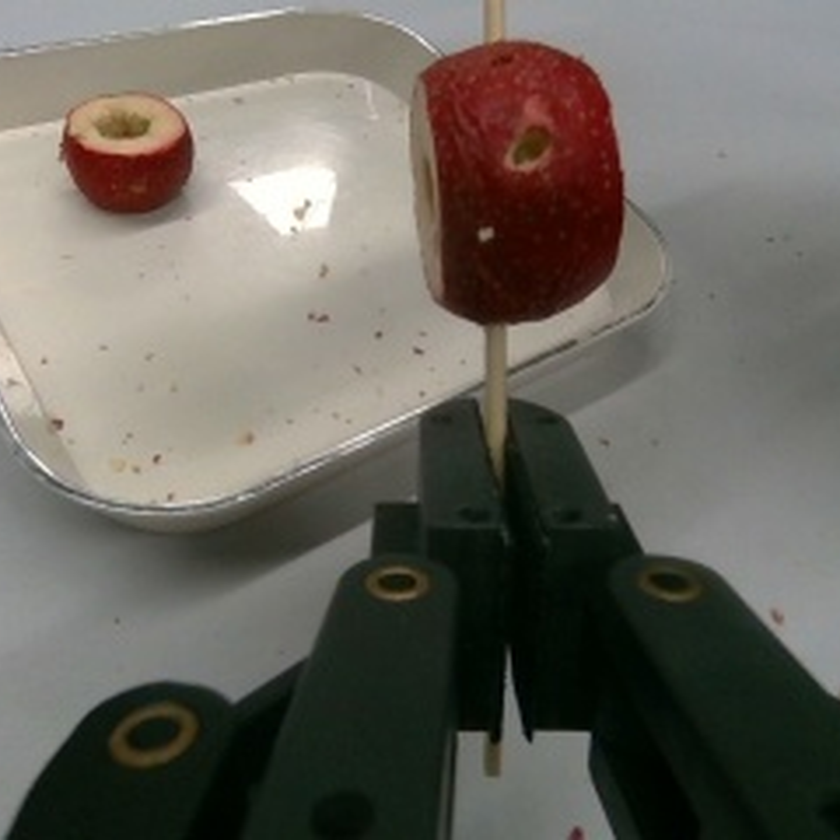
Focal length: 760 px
With the camera held level facing south, which way from centre lies the shallow square foil tray at (211, 341), west or east?
east
Which way must the camera pan, left or right, for the red cored fruit slice at (124, 141) to leave the frame without ever passing the middle?
right
